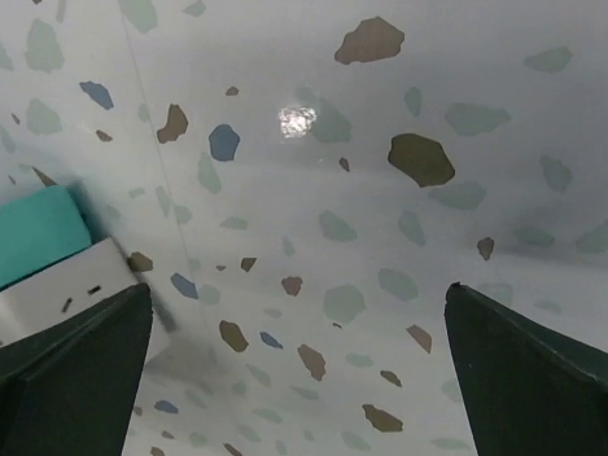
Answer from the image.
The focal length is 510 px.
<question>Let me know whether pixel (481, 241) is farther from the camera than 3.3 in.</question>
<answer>yes</answer>
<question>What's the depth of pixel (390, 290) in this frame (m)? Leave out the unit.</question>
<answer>0.187</answer>
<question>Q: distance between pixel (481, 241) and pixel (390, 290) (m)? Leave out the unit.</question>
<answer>0.040</answer>
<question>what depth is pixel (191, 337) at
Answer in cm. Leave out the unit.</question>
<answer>25.5</answer>
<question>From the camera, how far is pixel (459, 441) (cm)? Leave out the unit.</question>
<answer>21.3</answer>
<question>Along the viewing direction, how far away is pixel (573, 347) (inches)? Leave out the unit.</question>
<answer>3.7</answer>
